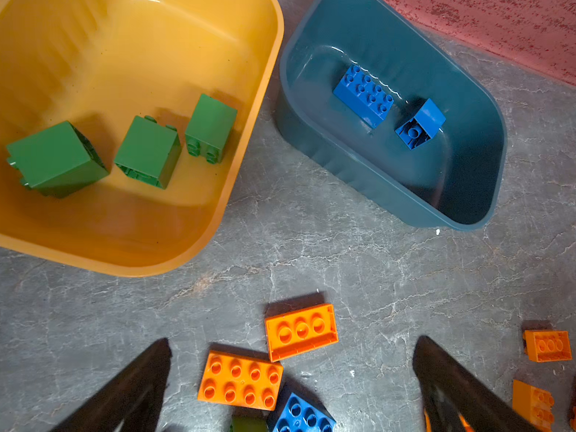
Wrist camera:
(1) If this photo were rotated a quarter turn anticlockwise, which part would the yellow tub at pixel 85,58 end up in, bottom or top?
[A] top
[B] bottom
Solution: B
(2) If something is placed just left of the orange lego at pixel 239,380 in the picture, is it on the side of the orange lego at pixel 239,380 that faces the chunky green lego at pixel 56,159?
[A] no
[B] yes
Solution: B
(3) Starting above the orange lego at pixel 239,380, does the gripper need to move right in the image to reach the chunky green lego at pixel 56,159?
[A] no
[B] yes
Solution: A
